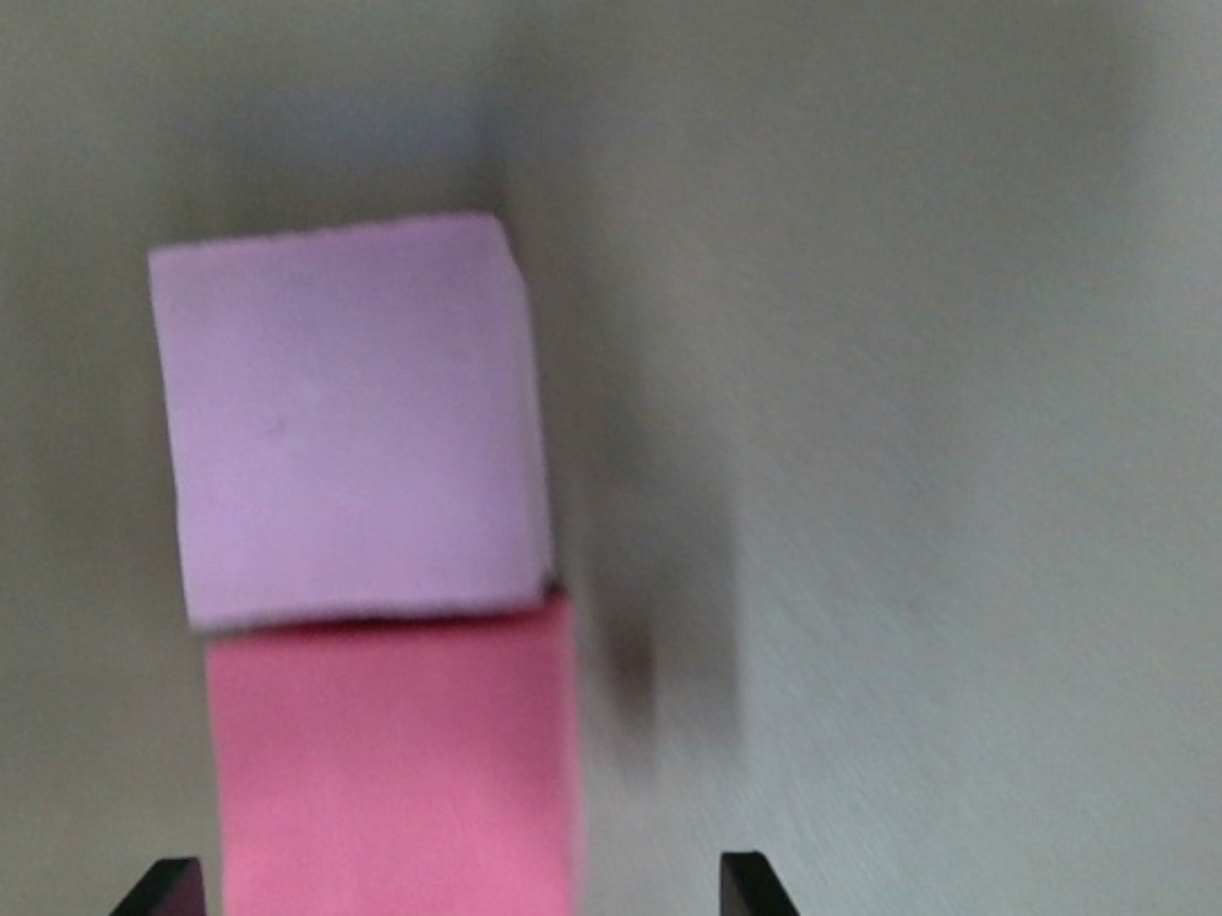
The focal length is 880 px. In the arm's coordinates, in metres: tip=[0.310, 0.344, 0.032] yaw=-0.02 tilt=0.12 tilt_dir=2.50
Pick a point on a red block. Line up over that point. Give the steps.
Red block: at (400, 794)
Where the gripper would land: (464, 867)
Offset right in the image ≈ -0.007 m
Offset up in the image ≈ 0.020 m
Image right, in the arm's axes = (cos(yaw), sin(yaw)) = (cos(-0.02), sin(-0.02)) = (1.000, -0.020)
Image up, in the arm's axes = (-sin(yaw), cos(yaw)) = (0.020, 1.000)
Move = offset right · image right + offset up · image up = -0.007 · (1.000, -0.020) + 0.020 · (0.020, 1.000) = (-0.007, 0.020) m
Goal = tip + move = (0.310, 0.344) + (-0.007, 0.020) = (0.303, 0.364) m
Distance to move = √((-0.007)² + 0.020²) = 0.021 m
Lined up before moving (within 0.02 m)? 0.021 ≥ 0.02, so no
